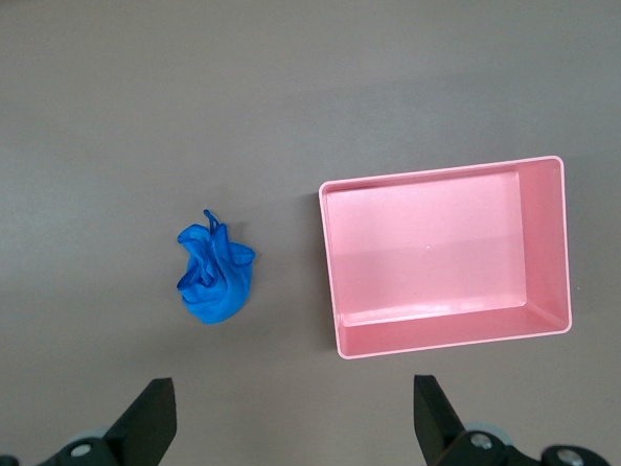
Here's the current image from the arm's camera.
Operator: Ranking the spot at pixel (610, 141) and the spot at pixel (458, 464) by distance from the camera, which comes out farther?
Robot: the spot at pixel (610, 141)
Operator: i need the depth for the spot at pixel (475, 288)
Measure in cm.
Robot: about 62 cm
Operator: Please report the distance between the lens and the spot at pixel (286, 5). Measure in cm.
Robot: about 59 cm
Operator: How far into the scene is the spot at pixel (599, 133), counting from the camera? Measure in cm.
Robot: about 60 cm
